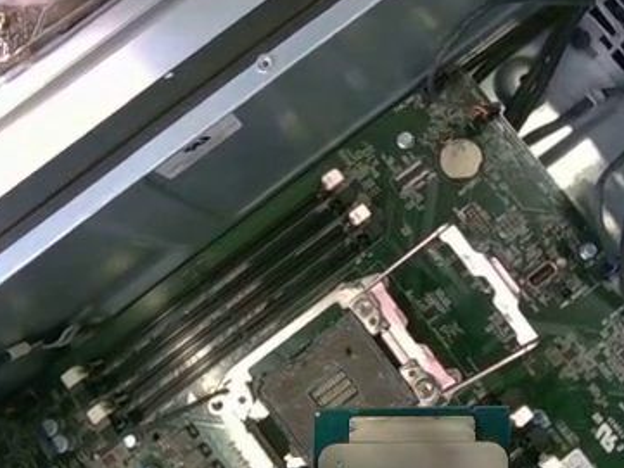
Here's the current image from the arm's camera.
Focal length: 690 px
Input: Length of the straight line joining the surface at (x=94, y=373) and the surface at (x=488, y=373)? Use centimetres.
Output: Around 18.1 centimeters.
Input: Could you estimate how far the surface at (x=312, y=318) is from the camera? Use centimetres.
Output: Its depth is about 32.2 centimeters.
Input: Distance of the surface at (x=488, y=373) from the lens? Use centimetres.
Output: 31.1 centimeters from the camera.
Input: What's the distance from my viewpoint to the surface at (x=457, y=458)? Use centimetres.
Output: Depth: 15.1 centimeters.
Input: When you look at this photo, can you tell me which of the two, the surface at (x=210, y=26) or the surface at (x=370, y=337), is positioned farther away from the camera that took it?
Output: That would be the surface at (x=210, y=26).
